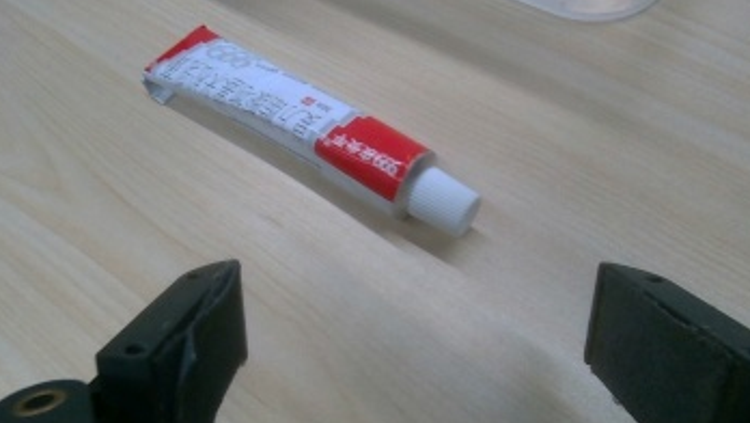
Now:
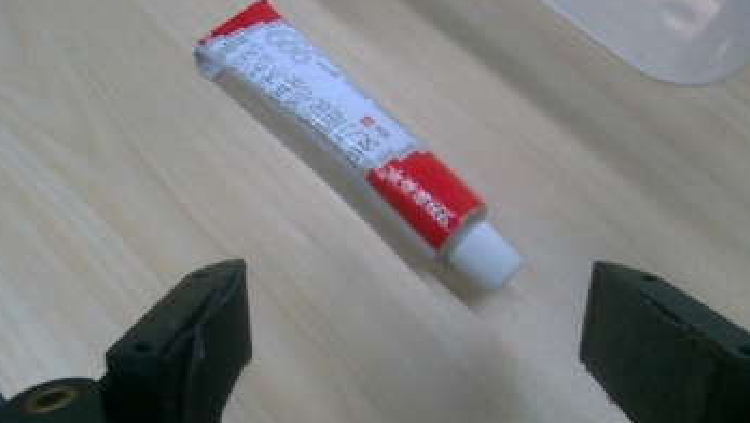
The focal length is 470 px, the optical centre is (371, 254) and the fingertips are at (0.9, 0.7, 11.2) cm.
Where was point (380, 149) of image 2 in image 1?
[323, 121]
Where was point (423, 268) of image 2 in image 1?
[388, 230]
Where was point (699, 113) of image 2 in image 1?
[630, 43]
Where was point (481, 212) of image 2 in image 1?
[429, 158]
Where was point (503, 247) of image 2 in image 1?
[455, 185]
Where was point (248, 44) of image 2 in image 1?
[191, 61]
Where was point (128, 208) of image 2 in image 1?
[96, 230]
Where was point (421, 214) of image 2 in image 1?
[369, 169]
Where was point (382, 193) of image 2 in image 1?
[330, 159]
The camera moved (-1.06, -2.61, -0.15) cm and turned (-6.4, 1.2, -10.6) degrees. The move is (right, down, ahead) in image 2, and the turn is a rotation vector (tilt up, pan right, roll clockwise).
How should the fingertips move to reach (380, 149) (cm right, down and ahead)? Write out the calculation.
Same point in image 1: (323, 121)
Lens distortion: small
Without the rotation = (323, 121) rotated by (6.4, -1.2, 10.6) degrees = (342, 54)
Disparity in y = 54 - 149 = -95 px
Pixels from centre = 54 - 254 = -200 px
Depth = (focal length * move down - pixels from centre * move ahead) / disparity = (470 * (-2.61) - (-200) * (-0.15)) / (-95) = (-1226.7 - 30) / (-95) = -1256.7 / (-95) = 13.2 cm
Right of the camera = (x - centre x) * depth / focal length = (380 - 371) * 13.2 / 470 = 0.3 cm
Down from the camera = (y - centre y) * depth / focal length = (149 - 254) * 13.2 / 470 = -2.9 cm
Offset = (right, down, depth) - fingertips = (0.3, -2.9, 13.2) - (0.9, 0.7, 11.2) = (-0.6, -3.6, 2.0) cm
Would the fingertips close on that exact spot? no
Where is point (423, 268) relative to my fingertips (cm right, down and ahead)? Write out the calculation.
Same point in image 1: (388, 230)
Lens distortion: small
Without the rotation = (388, 230) rotated by (6.4, -1.2, 10.6) degrees = (387, 180)
Disparity in y = 180 - 268 = -88 px
Pixels from centre = 180 - 254 = -74 px
Depth = (focal length * move down - pixels from centre * move ahead) / disparity = (470 * (-2.61) - (-74) * (-0.15)) / (-88) = (-1226.7 - 11.1) / (-88) = -1237.8 / (-88) = 14.1 cm
Right of the camera = (x - centre x) * depth / focal length = (423 - 371) * 14.1 / 470 = 1.6 cm
Down from the camera = (y - centre y) * depth / focal length = (268 - 254) * 14.1 / 470 = 0.4 cm
Offset = (right, down, depth) - fingertips = (1.6, 0.4, 14.1) - (0.9, 0.7, 11.2) = (0.7, -0.3, 2.9) cm
Would the fingertips close on that exact spot? no
